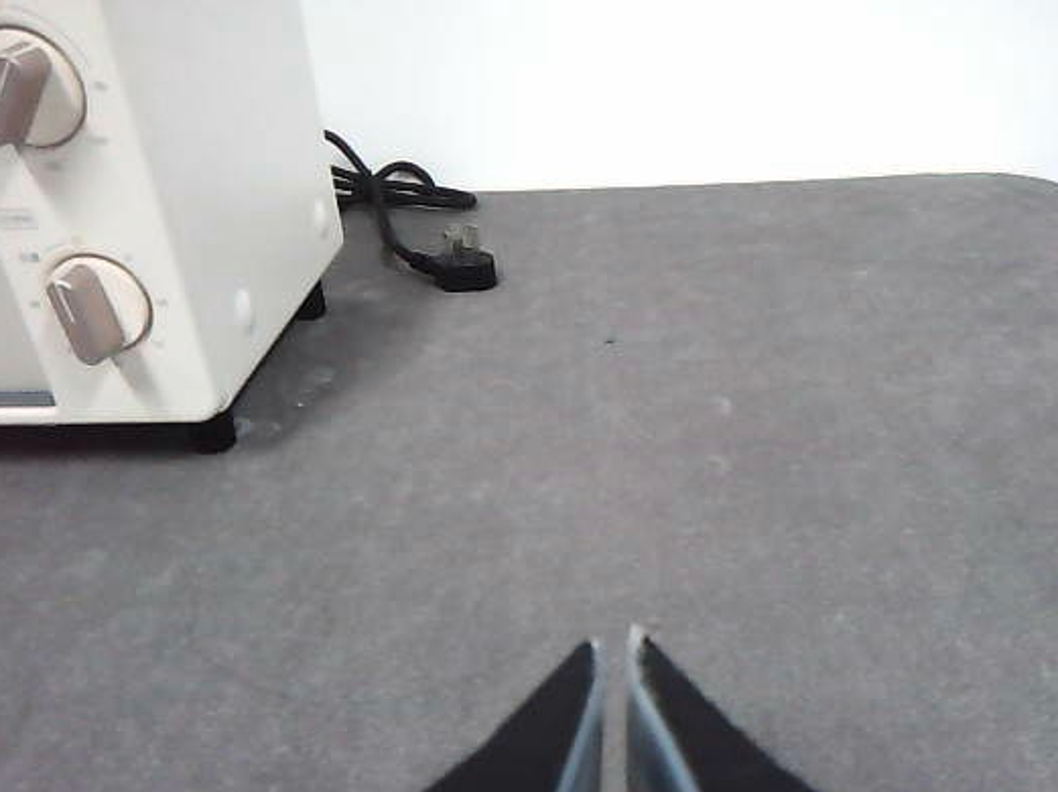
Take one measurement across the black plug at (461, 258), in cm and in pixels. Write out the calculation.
Actual size: about 3.6 cm
Endpoints: (433, 258), (492, 258)
Apparent size = 492 - 433 = 59 px
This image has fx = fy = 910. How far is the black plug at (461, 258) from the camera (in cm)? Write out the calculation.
Distance from the camera = focal length * actual size / apparent size = 910 * 3.6 / 59 = 55.5 cm
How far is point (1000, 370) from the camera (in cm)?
46.8
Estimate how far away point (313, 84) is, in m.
0.485
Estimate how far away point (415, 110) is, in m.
0.688
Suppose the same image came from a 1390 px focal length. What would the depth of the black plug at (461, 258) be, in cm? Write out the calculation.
Distance from the camera = focal length * actual size / apparent size = 1390 * 3.6 / 59 = 84.8 cm
